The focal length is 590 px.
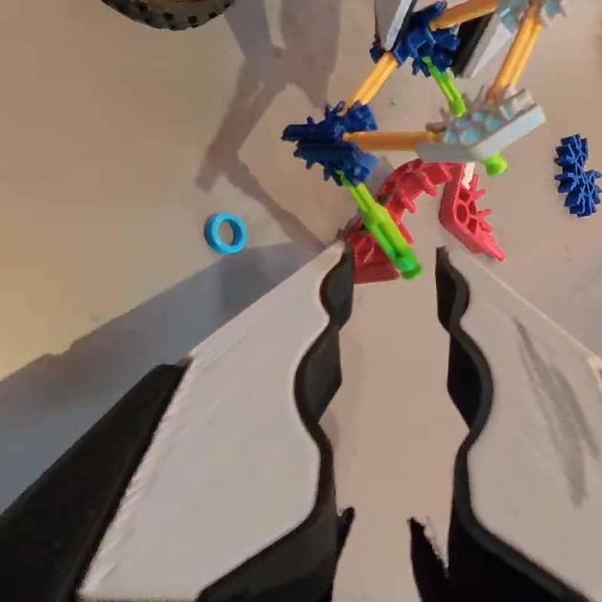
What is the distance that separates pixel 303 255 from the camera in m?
0.162

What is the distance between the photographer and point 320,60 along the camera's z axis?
172 millimetres

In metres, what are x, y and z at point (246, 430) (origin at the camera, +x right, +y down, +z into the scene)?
(-0.006, 0.018, 0.085)

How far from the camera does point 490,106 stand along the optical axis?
3.88 inches

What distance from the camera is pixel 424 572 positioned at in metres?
0.177

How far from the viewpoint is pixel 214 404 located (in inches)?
3.57

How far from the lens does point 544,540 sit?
64mm

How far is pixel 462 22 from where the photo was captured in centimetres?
13.4

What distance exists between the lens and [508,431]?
0.260 feet

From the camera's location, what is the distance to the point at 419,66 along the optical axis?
0.140 m

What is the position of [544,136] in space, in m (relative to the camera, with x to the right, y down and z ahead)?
(0.110, -0.073, 0.251)
